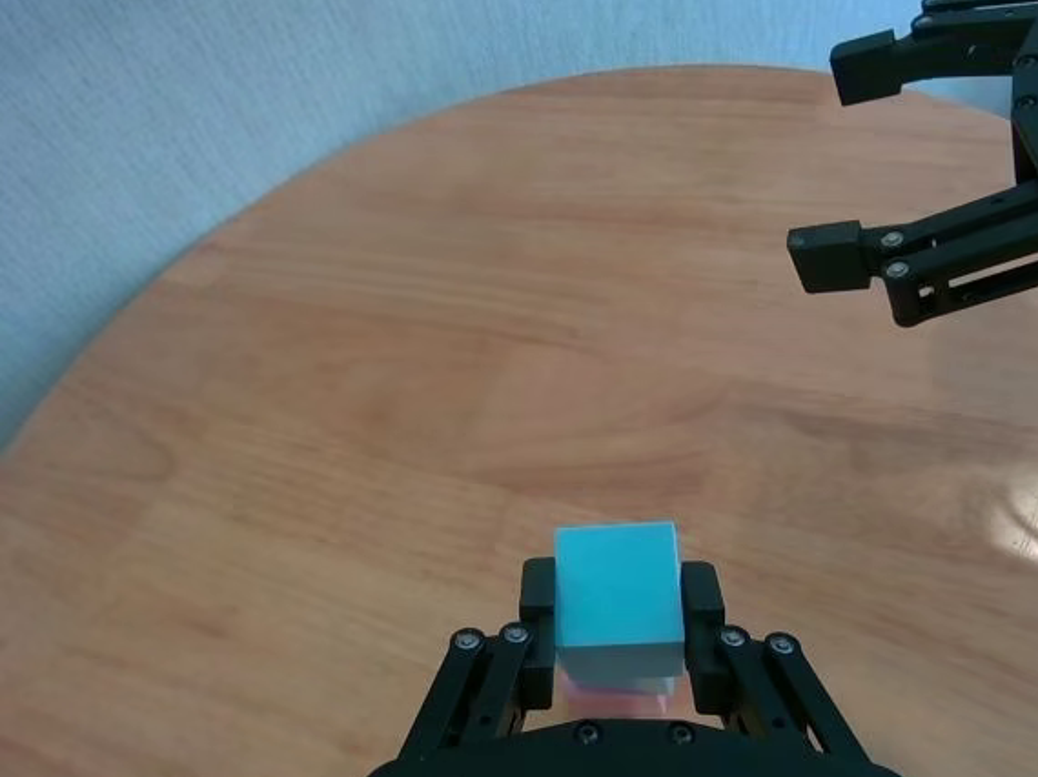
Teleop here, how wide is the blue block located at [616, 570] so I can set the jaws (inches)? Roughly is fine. 1 in
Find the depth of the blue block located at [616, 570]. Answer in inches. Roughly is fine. 7 in
